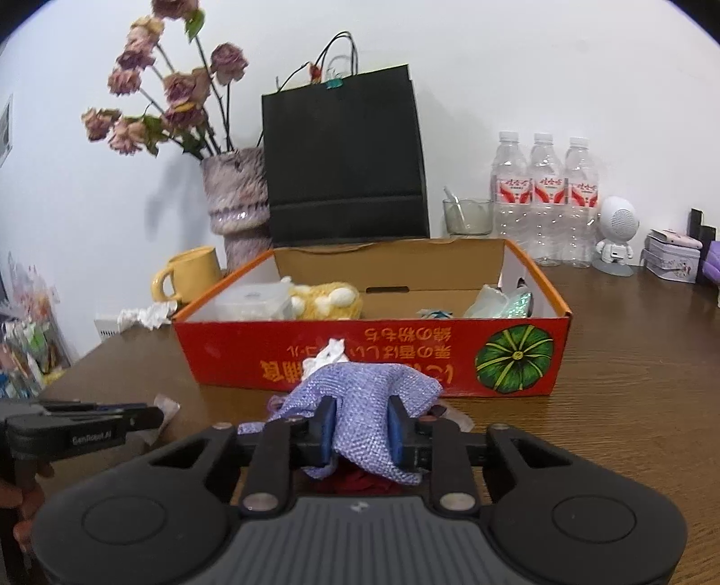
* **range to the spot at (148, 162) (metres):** 0.665
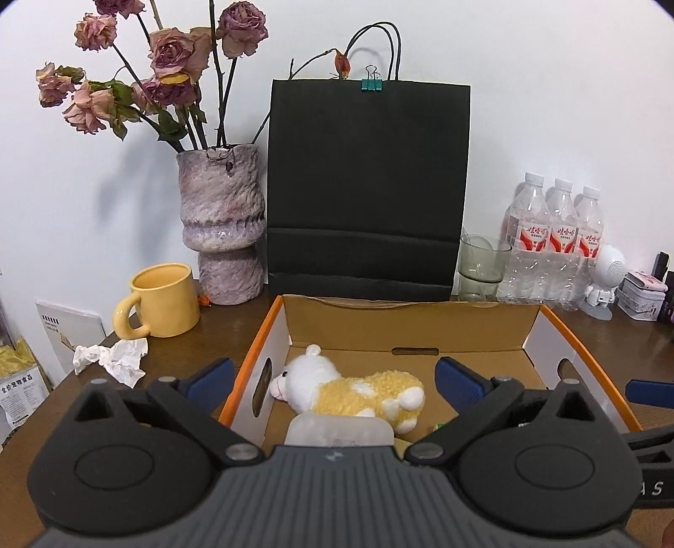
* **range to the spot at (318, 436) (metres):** 0.170
